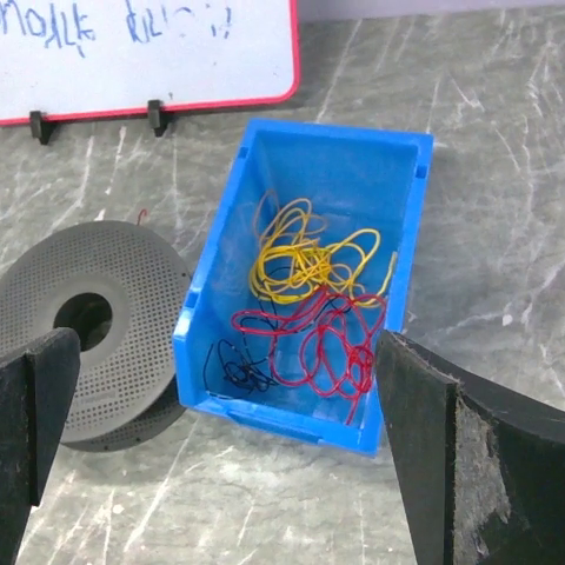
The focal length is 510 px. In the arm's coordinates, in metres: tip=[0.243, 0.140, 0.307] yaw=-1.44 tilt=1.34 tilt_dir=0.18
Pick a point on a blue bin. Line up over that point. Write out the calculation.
Blue bin: pixel (396, 159)
Where the gripper would land: (305, 466)
Offset right in the image ≈ 0.092 m
Offset up in the image ≈ 0.225 m
Image right, in the arm's axes = (cos(yaw), sin(yaw)) = (cos(-1.44), sin(-1.44)) = (0.130, -0.991)
Image up, in the arm's axes = (-sin(yaw), cos(yaw)) = (0.991, 0.130)
Move = offset right * image right + offset up * image up = 0.092 * (0.130, -0.991) + 0.225 * (0.991, 0.130) = (0.235, -0.062) m
New position = tip + move = (0.243, 0.140) + (0.235, -0.062) = (0.478, 0.078) m
Distance to move = sqrt(0.235^2 + (-0.062)^2) = 0.243 m
Lined up already (within 0.02 m)? 0.243 >= 0.02, so no
